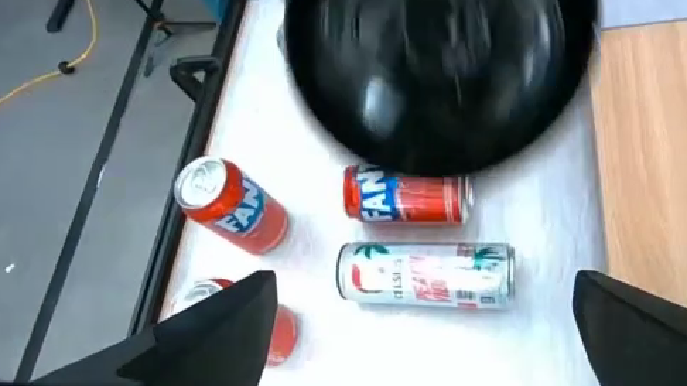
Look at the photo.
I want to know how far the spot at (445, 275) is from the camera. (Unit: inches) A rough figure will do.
It's roughly 15 inches from the lens.
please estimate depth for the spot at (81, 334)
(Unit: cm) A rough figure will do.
About 165 centimeters from the camera.
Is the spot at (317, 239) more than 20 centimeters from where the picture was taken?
yes
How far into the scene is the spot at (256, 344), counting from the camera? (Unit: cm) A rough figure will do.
It's 9 centimeters away.
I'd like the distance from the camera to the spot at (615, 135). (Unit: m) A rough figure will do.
Approximately 0.39 meters.
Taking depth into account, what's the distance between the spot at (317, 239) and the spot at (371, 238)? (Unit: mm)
~62 millimeters
